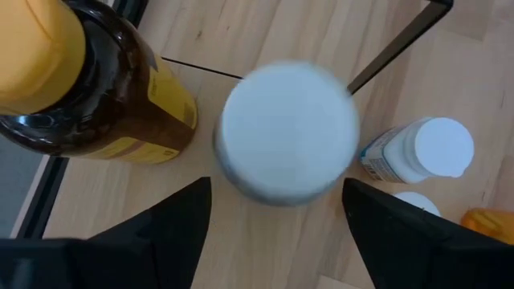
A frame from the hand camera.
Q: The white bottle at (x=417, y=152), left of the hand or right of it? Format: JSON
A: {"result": "right"}
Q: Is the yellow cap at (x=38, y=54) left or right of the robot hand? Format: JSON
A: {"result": "left"}
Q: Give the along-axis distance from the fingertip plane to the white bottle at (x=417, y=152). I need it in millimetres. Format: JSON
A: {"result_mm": 61}
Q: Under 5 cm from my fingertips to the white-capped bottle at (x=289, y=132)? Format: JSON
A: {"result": true}
